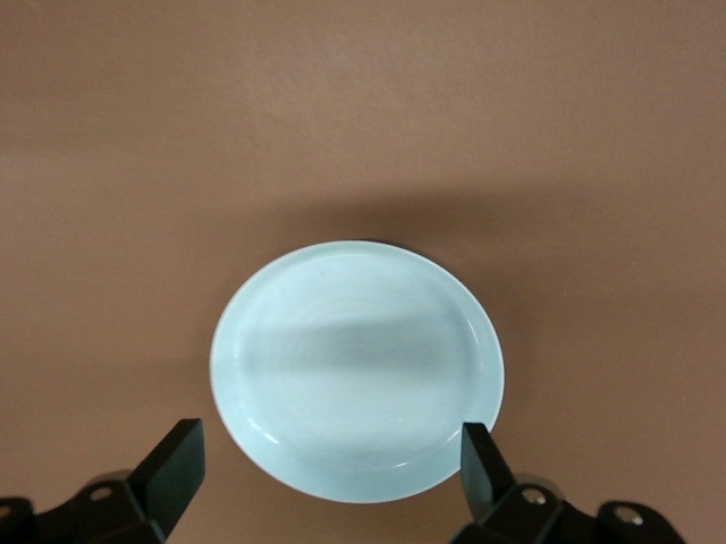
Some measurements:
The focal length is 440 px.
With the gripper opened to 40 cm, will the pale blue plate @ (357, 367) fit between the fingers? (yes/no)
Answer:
yes
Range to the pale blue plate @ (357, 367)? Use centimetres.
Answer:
29.0 cm
